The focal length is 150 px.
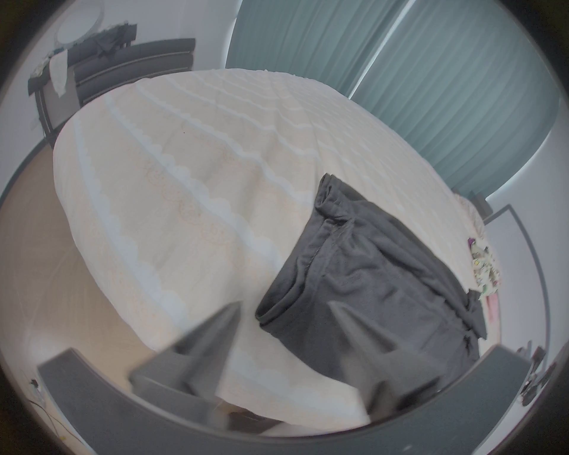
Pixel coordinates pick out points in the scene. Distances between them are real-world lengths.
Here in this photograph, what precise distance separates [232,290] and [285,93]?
0.507 meters

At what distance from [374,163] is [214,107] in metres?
0.344

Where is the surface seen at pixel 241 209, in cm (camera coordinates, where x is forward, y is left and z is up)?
(13.1, 3.7, 1.6)

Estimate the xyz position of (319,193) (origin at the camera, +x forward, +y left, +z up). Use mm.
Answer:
(172, -40, 40)

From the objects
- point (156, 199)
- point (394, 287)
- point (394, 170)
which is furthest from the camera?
point (394, 170)

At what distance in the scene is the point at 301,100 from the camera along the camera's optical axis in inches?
14.85

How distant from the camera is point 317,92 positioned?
0.554 m

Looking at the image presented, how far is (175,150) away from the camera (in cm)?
13.7

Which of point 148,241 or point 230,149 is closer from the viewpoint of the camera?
point 148,241

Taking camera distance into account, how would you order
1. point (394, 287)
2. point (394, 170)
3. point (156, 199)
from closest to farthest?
1. point (156, 199)
2. point (394, 287)
3. point (394, 170)

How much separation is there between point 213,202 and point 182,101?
0.837 feet

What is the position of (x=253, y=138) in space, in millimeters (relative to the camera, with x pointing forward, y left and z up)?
(191, 42, 123)

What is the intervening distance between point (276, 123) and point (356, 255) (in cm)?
24.4

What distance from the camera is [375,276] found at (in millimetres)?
146

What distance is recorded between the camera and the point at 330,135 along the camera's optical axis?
0.290 m

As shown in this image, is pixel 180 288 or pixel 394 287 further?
pixel 394 287

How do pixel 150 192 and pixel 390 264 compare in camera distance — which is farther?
pixel 390 264

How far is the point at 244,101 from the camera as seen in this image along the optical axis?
10.23 inches

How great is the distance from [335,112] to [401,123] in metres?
1.201

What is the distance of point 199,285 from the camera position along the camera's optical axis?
9.1 centimetres

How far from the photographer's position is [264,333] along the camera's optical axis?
90mm

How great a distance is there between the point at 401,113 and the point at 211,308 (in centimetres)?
176.0

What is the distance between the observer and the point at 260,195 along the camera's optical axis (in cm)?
14.7
